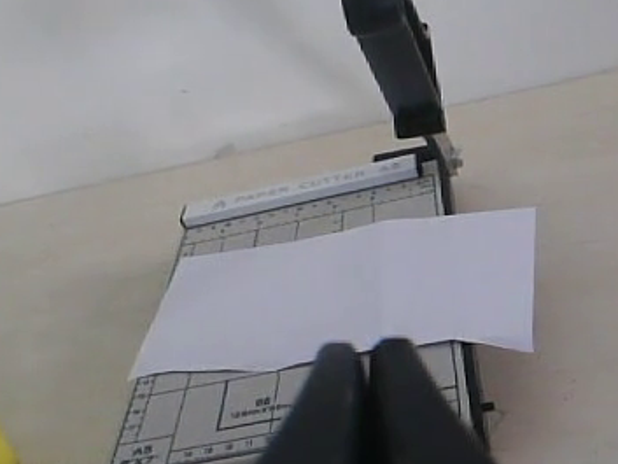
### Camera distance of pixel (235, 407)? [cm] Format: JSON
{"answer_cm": 43.3}

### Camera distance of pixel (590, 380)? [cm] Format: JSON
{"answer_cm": 42.5}

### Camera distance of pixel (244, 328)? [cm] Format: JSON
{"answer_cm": 48.0}

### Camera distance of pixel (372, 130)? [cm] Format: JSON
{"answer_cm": 69.0}

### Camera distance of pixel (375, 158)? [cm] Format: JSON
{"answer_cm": 57.2}

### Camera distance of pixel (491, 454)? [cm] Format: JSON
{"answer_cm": 40.9}

